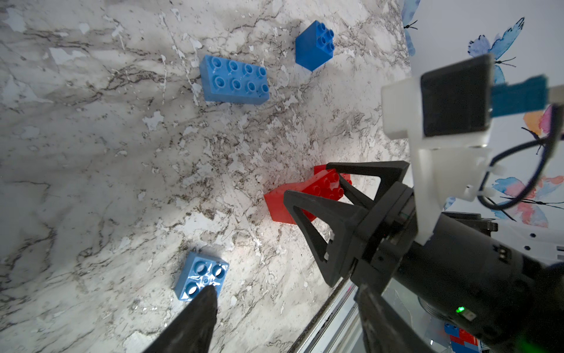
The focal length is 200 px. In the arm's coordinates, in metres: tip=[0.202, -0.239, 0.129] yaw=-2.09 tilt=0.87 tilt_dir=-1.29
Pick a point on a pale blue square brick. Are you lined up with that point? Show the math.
Pale blue square brick: pixel (198, 272)
Spot straight below the gripper: (204, 249)
Gap right in the picture ~ -0.010 m
Gap up in the picture ~ -0.013 m
Picture right, in the arm's axes = (cos(yaw), sin(yaw)) = (cos(-2.09), sin(-2.09)) = (-0.496, -0.868)
Picture up, in the arm's axes = (-sin(yaw), cos(yaw)) = (0.868, -0.496)
Move = gap right * picture right + gap up * picture up = -0.010 * (-0.496, -0.868) + (-0.013) * (0.868, -0.496) = (-0.006, 0.015) m
Goal = tip + move = (0.202, -0.239) + (-0.006, 0.015) = (0.196, -0.224) m
Length of the move = sqrt((-0.006)**2 + 0.015**2) = 0.016 m
Lined up (within 0.02 m)? 0.016 < 0.02, so yes
